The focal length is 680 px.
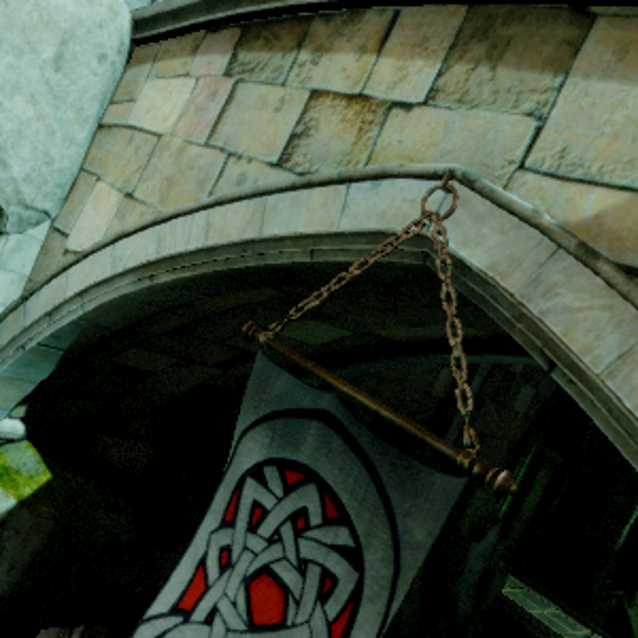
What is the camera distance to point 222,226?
16.4 ft

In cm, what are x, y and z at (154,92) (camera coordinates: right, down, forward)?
(-161, -219, 629)

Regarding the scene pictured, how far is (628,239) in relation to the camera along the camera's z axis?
3.38m

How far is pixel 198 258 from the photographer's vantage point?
17.1 ft

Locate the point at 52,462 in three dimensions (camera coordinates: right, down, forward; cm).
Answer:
(-324, 172, 788)

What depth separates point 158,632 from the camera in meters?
4.47

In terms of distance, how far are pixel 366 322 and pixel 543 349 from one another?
3544mm

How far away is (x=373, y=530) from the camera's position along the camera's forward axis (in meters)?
3.65

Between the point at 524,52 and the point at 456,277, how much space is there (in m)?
1.32

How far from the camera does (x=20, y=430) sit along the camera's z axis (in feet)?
26.3

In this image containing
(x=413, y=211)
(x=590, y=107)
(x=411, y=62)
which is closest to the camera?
(x=590, y=107)

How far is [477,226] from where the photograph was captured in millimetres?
3726

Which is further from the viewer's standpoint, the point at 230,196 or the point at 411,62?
the point at 230,196

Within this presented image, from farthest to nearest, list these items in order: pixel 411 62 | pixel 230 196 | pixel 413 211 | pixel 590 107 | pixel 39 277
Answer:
1. pixel 39 277
2. pixel 230 196
3. pixel 411 62
4. pixel 413 211
5. pixel 590 107

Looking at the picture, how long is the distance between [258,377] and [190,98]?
289 cm

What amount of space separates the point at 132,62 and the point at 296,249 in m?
3.51

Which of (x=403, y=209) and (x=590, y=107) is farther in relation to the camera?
(x=403, y=209)

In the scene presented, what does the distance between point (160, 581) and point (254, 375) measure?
5.75m

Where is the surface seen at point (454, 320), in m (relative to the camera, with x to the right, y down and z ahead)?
(0.65, 0.00, 3.61)

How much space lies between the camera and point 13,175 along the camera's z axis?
6.17 metres

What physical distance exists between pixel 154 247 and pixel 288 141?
1.44 m

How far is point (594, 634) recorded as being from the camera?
58.4 ft

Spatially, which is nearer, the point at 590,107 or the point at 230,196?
the point at 590,107
